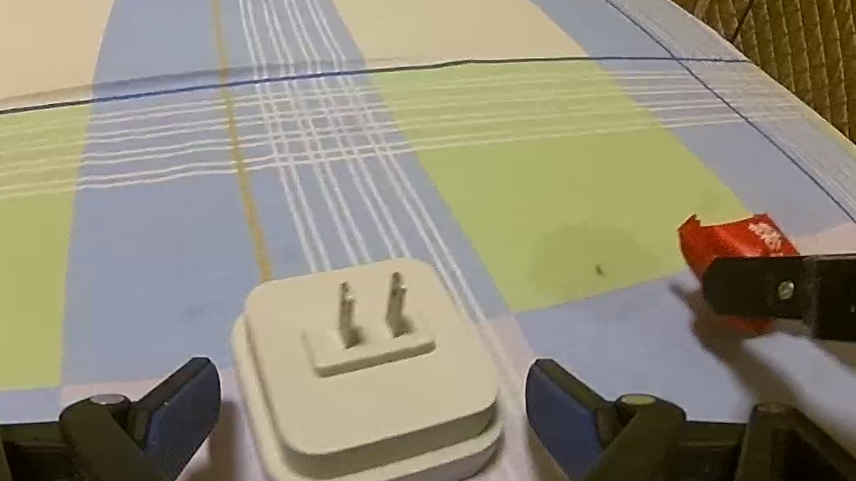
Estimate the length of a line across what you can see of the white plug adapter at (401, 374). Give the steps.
True span ≈ 6.0 cm
Opposite edges: (246, 413), (489, 352)
Span in the image = √((489 - 246)² + (413 - 352)²) = 251 px
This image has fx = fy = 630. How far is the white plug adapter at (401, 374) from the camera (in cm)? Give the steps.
Distance = focal length × true span / span in the image = 630 × 6.0 / 251 = 15.1 cm
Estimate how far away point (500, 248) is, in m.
0.230
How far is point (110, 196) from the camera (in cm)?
23.2
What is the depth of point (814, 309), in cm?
11.8
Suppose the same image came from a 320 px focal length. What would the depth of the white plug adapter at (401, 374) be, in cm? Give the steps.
Distance = focal length × true span / span in the image = 320 × 6.0 / 251 = 7.6 cm
